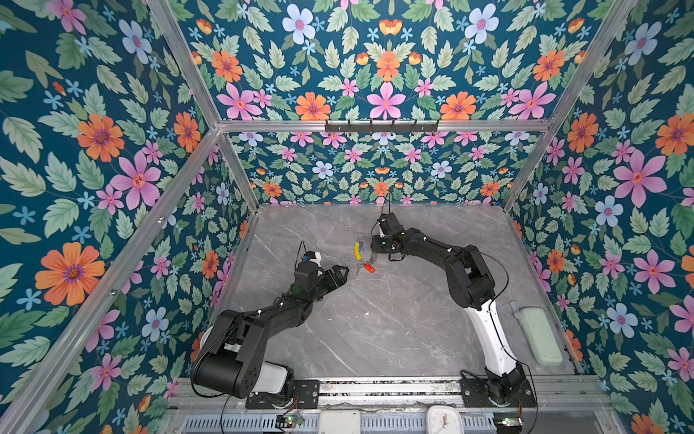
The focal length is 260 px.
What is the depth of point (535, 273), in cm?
106.4
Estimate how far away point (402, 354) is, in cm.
83.0
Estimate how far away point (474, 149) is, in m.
1.048
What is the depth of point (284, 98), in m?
0.886
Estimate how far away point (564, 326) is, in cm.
92.4
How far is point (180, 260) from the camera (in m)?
0.808
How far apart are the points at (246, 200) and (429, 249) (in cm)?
89.5
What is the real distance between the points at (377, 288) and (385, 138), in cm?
56.4
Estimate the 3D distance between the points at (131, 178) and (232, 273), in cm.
52.1
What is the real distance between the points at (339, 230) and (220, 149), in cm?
55.3
